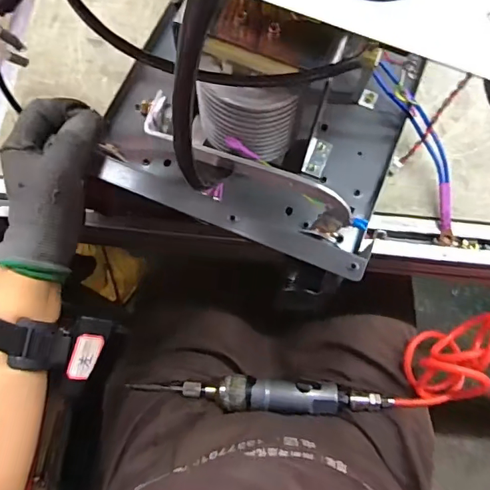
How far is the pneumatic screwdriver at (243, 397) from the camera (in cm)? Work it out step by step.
Opposite edges: (132, 389), (393, 399)
Actual size across the view ≈ 30.5 cm
Apparent size = √((393 − 132)² + (399 − 389)²) = 261 px
Focal length ≈ 460 px
Distance from the camera = focal length × actual size / apparent size = 460 × 30.5 / 261 = 53.8 cm
